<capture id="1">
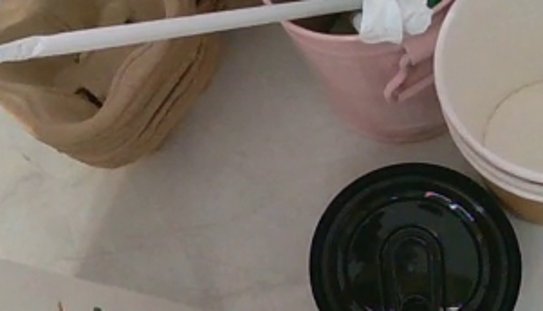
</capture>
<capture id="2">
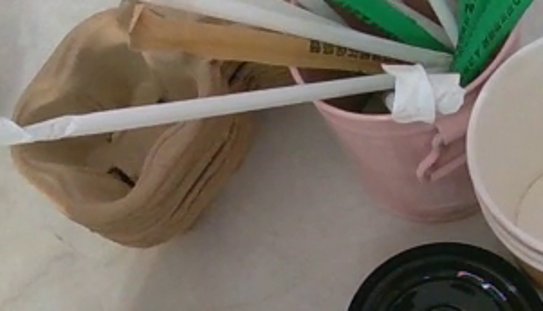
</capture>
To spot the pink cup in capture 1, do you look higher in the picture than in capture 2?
yes

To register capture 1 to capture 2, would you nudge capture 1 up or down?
down

